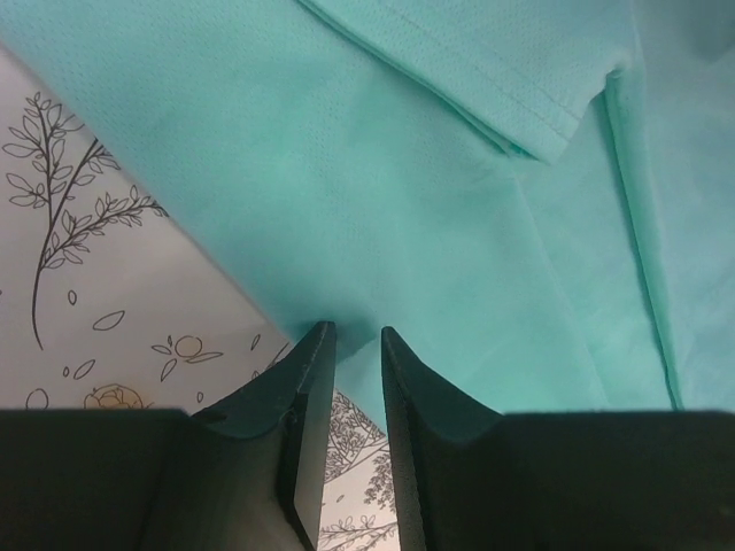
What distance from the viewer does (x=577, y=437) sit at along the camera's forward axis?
3.3cm

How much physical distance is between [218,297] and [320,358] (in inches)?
1.63

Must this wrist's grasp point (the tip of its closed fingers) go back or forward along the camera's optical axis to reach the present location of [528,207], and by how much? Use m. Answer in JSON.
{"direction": "forward", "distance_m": 0.020}

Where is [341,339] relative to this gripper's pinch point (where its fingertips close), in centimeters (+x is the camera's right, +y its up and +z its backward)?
(-0.4, -0.3, -0.8)

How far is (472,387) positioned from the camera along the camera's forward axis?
193mm

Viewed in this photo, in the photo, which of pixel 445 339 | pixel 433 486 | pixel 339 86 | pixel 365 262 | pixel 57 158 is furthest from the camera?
pixel 445 339

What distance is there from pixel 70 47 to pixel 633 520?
12.8cm

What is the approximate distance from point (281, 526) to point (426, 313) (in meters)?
0.112

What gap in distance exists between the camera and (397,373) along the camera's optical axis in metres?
0.100

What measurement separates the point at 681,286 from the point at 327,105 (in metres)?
0.213

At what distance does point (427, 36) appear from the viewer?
4.92 inches

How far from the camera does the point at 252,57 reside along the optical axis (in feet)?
0.377

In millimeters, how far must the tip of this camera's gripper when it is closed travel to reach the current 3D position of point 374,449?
64

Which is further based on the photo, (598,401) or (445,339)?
(598,401)

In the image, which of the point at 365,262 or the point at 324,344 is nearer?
the point at 324,344

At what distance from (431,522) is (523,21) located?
0.137 m

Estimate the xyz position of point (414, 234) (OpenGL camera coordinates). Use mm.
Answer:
(19, 15, -155)

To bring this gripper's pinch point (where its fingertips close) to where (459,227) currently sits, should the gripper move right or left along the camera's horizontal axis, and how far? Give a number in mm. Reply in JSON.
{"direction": "right", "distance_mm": 38}

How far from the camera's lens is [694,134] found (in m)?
0.198

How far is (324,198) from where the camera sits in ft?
0.449

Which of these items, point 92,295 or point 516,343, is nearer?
point 92,295

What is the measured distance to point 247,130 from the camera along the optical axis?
0.398ft

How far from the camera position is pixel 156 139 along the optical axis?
0.113m

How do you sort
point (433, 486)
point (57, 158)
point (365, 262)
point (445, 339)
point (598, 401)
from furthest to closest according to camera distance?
point (598, 401), point (445, 339), point (365, 262), point (57, 158), point (433, 486)

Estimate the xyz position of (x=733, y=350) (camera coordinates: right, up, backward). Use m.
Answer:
(0.240, -0.045, -0.285)

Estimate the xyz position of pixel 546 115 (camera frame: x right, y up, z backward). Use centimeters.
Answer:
(5.9, 5.1, -14.0)

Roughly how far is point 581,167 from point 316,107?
4.38 inches
